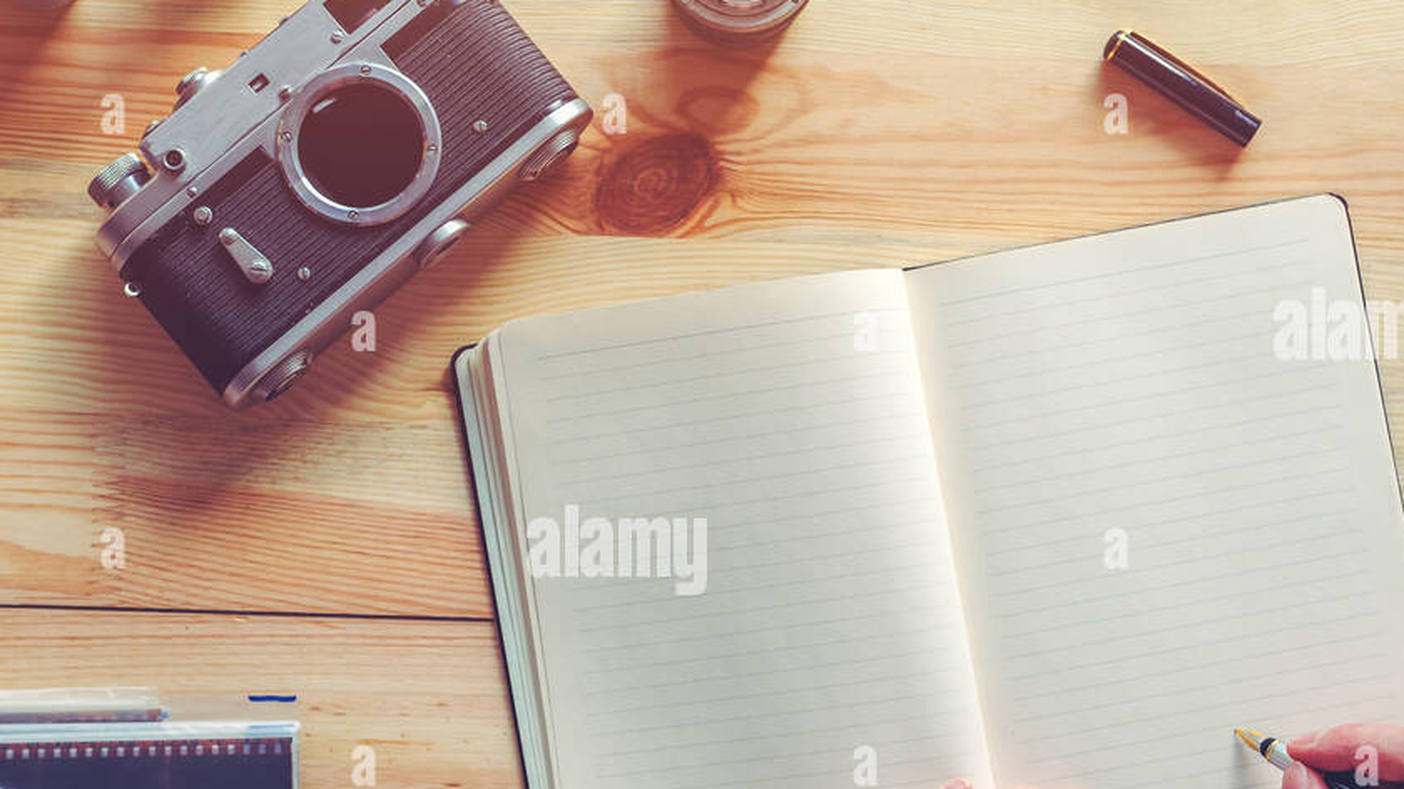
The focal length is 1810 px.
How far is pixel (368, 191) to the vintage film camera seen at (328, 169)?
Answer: 1.3 cm
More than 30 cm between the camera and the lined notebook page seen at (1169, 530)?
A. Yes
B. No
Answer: A
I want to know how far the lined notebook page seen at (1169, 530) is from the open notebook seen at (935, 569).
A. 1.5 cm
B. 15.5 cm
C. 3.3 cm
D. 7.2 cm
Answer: D
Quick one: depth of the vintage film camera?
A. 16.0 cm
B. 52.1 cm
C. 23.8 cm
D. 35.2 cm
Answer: B
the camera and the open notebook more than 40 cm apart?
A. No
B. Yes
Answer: B
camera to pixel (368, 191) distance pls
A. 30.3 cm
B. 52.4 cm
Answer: B
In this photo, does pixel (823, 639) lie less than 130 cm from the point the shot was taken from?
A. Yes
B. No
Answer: A
